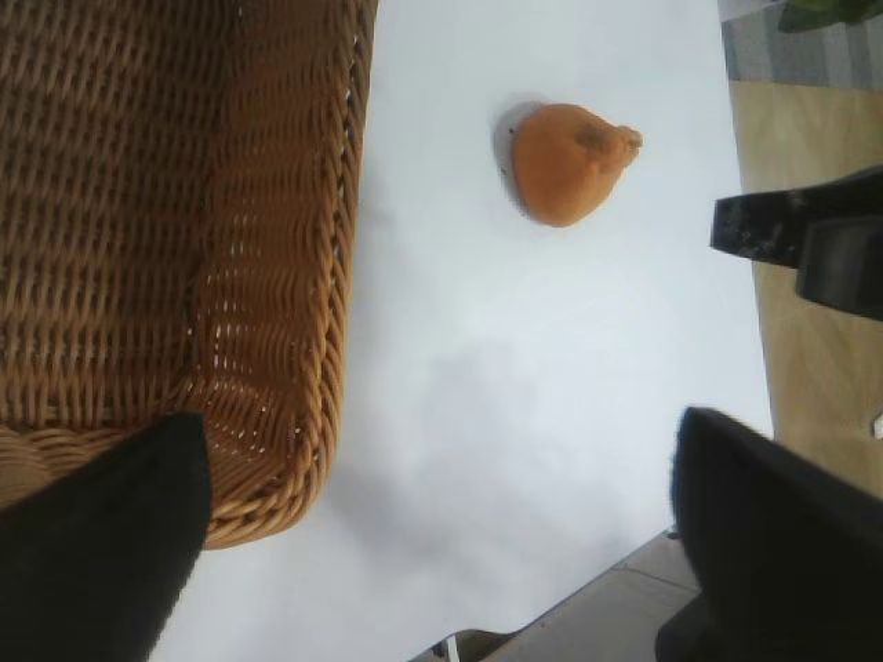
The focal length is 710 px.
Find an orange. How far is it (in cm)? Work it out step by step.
Position in the image: (566, 157)
Endpoints: (538, 219), (590, 114)
Size in pixels = sqrt((590 - 538)**2 + (219 - 114)**2) = 117 px
True size ~ 7.7 cm
Distance from the camera = focal length * true size / size in pixels = 710 * 7.7 / 117 = 46.7 cm
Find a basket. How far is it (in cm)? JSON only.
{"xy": [181, 248], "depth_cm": 30.6}
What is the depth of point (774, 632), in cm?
9.2
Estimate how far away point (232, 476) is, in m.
0.254
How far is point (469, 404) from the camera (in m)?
0.439
